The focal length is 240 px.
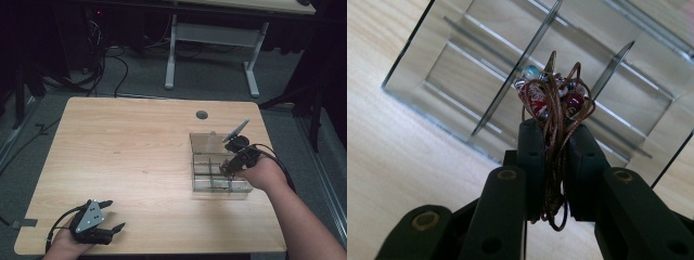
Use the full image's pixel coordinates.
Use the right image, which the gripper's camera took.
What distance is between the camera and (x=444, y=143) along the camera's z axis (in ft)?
0.658

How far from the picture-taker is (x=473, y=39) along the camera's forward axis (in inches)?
7.38

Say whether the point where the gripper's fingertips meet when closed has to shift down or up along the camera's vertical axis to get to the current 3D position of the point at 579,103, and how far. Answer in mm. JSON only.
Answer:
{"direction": "up", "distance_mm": 18}

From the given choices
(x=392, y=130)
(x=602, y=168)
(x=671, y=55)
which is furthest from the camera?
(x=392, y=130)

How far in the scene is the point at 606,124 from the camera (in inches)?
7.50

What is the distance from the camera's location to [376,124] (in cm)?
20.2

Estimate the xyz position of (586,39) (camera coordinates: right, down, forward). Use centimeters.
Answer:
(5.2, -7.1, 18.2)

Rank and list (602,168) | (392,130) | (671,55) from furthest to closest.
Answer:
(392,130) > (671,55) > (602,168)

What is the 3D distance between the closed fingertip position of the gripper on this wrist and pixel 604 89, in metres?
0.100

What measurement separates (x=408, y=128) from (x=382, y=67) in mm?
53

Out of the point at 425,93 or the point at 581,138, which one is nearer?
the point at 581,138

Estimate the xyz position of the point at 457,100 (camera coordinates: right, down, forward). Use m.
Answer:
(-0.052, -0.024, 0.196)

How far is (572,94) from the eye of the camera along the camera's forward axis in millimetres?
97

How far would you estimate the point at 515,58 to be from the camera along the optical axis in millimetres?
187

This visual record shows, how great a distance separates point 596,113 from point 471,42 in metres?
0.115

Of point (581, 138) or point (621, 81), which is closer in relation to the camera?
point (581, 138)

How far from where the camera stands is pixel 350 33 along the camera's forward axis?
0.195 metres

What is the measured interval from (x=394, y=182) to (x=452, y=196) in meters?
0.052

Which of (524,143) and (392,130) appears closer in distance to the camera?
(524,143)

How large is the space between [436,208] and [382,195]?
0.181m

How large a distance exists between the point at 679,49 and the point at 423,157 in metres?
0.204

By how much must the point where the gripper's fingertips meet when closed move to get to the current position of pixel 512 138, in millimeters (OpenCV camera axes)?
(-21, 1, 85)

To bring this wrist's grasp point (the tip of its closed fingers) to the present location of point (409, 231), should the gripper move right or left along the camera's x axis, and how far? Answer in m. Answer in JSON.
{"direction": "left", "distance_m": 0.039}

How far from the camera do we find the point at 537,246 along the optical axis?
207 mm

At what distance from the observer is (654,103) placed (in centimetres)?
18.5

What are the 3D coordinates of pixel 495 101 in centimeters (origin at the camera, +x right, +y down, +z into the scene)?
(-2.0, -2.3, 19.4)

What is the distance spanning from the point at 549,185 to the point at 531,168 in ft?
0.065
